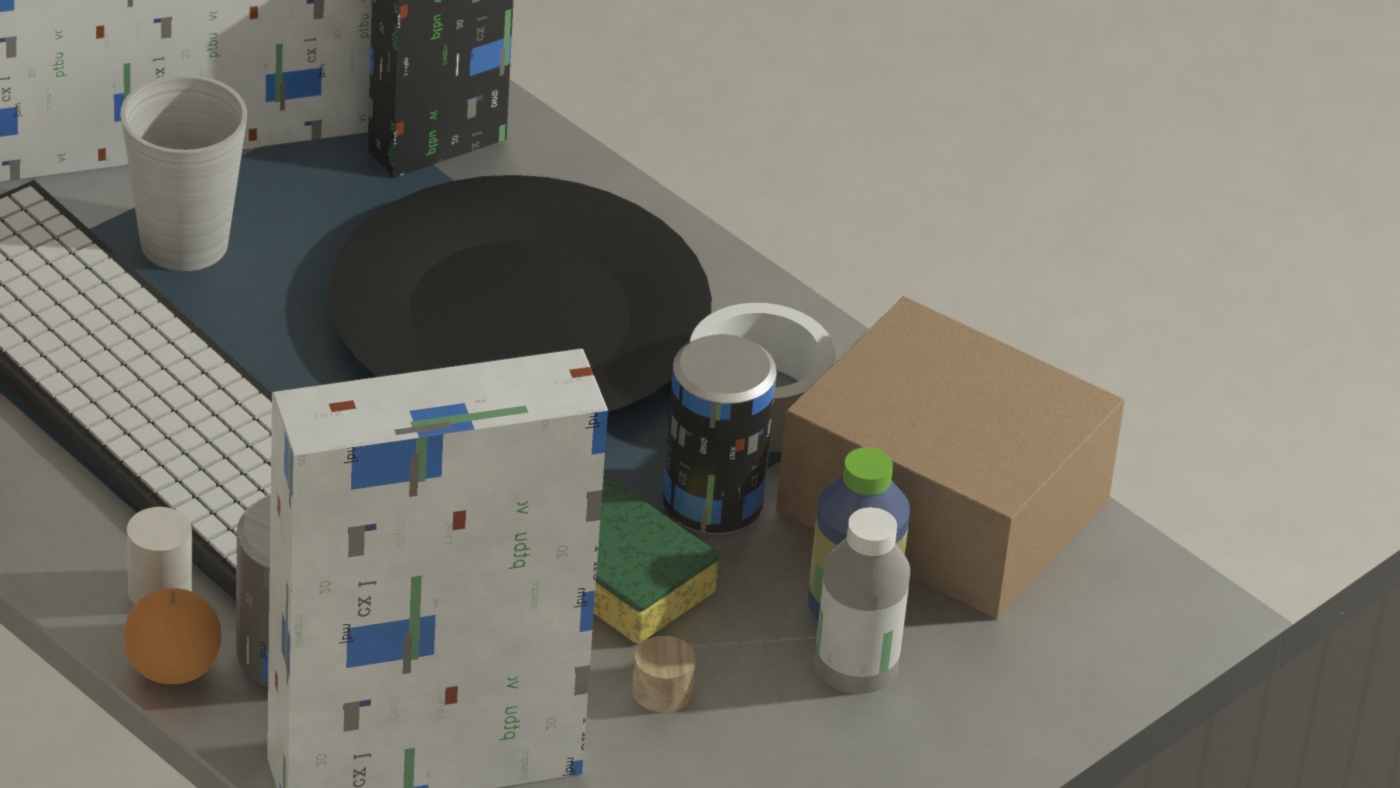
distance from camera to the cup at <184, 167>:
343 cm
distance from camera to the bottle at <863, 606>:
319 cm
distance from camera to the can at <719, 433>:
328 cm
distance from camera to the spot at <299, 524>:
297 cm
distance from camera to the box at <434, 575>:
302 cm
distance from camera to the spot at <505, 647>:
308 cm
